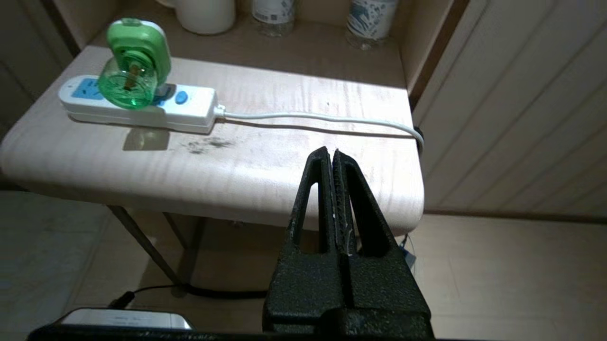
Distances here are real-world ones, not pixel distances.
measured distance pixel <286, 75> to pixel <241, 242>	79.7 centimetres.
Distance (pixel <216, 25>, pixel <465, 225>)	122.8 centimetres.
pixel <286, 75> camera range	45.3 centimetres.
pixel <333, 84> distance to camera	45.0 centimetres.
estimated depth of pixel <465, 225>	127.1 centimetres.
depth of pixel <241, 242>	111.0 centimetres.
